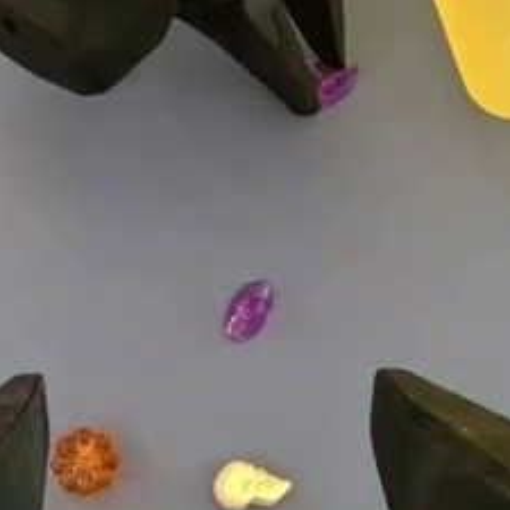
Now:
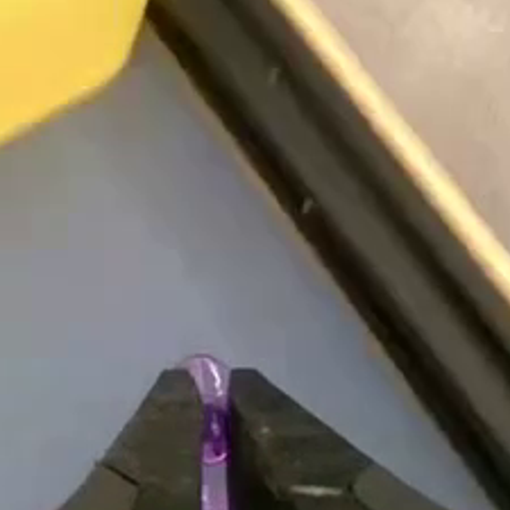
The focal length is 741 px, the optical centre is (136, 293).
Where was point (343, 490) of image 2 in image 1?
on the gripper
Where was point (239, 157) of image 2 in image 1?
out of view
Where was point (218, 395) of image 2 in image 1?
on the gripper
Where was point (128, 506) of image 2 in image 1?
on the gripper
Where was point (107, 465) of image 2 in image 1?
on the gripper
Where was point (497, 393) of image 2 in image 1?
out of view
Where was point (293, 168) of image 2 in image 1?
out of view
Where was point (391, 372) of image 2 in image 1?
out of view
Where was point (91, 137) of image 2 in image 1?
out of view
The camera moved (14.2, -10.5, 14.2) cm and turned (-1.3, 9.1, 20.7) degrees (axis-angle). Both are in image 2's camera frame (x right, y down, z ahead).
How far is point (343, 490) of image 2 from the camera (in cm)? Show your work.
Match in image 1: it moves with the camera, so can't triangulate
Depth by eye ≈ 6.9 cm
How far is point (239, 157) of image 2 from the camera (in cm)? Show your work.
Match in image 1: out of view, so can't triangulate
Depth by eye ≈ 17.0 cm
